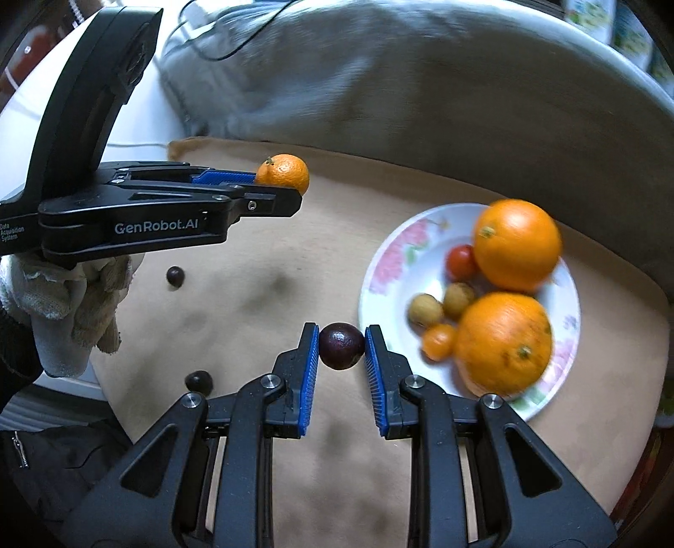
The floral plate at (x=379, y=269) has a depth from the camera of 7.5 in.
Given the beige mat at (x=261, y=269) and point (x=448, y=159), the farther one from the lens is the beige mat at (x=261, y=269).
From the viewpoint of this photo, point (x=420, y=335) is 7.1 in away.
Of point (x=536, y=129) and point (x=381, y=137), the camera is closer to point (x=536, y=129).
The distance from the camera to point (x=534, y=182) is 6.5 in.
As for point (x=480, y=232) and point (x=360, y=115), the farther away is point (x=360, y=115).
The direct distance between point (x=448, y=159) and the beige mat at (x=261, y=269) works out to 8.1 in.
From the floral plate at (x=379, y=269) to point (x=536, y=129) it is 6.5 in.
